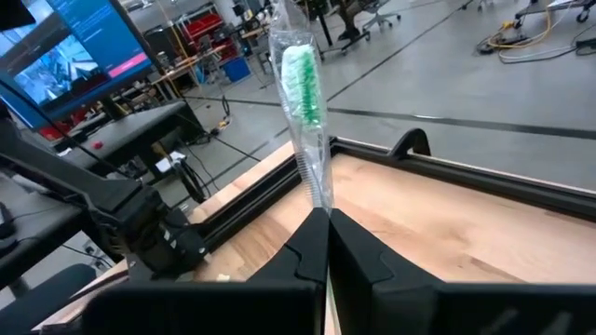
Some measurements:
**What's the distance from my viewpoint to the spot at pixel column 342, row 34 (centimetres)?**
roughly 490.5 centimetres

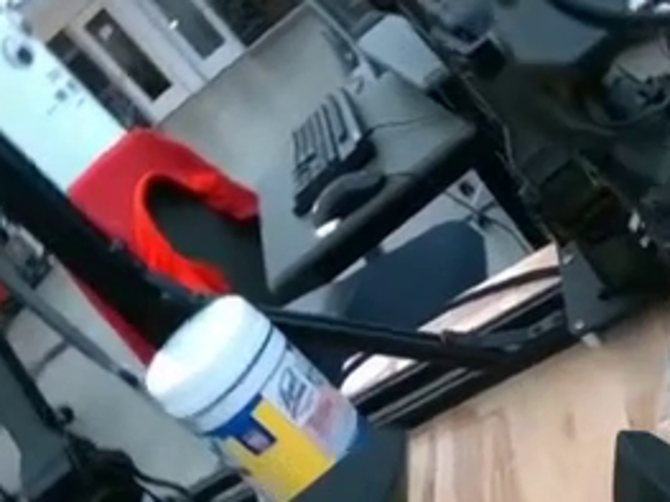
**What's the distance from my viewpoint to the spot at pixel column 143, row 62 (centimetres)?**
roughly 527.4 centimetres

